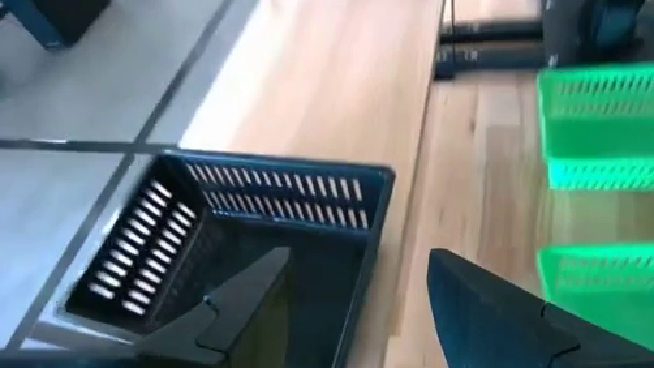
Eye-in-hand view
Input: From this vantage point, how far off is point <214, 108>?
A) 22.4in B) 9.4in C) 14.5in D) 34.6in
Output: C
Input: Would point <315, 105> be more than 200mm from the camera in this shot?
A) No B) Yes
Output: B
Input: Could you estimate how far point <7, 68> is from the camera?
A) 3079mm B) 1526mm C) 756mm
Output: A
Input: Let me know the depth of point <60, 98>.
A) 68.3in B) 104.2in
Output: B
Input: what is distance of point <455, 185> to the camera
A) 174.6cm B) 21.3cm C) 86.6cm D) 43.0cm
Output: D
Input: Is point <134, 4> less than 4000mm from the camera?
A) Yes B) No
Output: A
